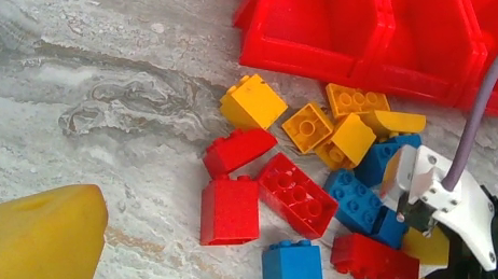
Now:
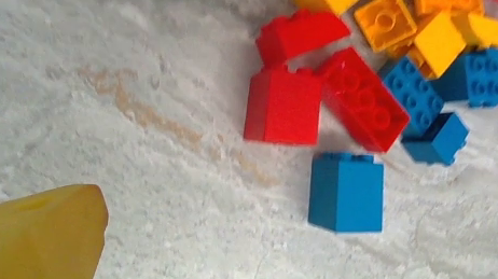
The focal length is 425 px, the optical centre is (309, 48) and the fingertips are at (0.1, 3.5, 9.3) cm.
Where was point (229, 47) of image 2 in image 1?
[181, 169]
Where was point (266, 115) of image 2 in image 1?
[215, 218]
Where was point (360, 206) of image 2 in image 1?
out of view
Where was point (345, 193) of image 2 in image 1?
[288, 275]
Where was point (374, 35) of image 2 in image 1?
[300, 140]
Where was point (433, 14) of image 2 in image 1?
[346, 116]
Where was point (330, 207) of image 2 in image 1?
out of view
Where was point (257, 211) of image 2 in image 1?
out of view
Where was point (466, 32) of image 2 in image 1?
[375, 126]
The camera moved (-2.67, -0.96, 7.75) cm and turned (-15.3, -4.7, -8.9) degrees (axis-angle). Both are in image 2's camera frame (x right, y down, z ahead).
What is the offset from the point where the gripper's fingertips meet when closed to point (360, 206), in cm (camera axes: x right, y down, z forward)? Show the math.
In image 1: out of view, so can't triangulate
Depth by eye ~ 23.7 cm
Right of the camera = (x - centre x) * depth / focal length = (360 - 309) * 23.7 / 425 = 2.8 cm
Down from the camera = (y - centre y) * depth / focal length = (206 - 48) * 23.7 / 425 = 8.8 cm
From the fingertips = (right, down, depth) - fingertips = (2.8, 8.8, 23.7) - (0.1, 3.5, 9.3) = (2.7, 5.3, 14.4) cm
Is that point where the fingertips would close? no
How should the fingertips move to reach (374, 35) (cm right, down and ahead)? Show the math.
In image 1: (300, 140)
Lens distortion: small
Corrected for the turn = (300, 140) rotated by (15.3, 4.7, 8.9) degrees = (330, 26)
Shift in x = 330 - 374 = -44 px
Pixels from centre = 330 - 309 = 21 px
Depth = (focal length * move right - pixels from centre * move ahead) / shift = (425 * (-2.67) - 21 * 7.75) / (-44) = (-1134.75 - 162.75) / (-44) = -1297.5 / (-44) = 29.5 cm
Right of the camera = (x - centre x) * depth / focal length = (374 - 309) * 29.5 / 425 = 4.5 cm
Down from the camera = (y - centre y) * depth / focal length = (35 - 48) * 29.5 / 425 = -0.9 cm
From the fingertips = (right, down, depth) - fingertips = (4.5, -0.9, 29.5) - (0.1, 3.5, 9.3) = (4.4, -4.4, 20.2) cm
Is that point where the fingertips would close? no
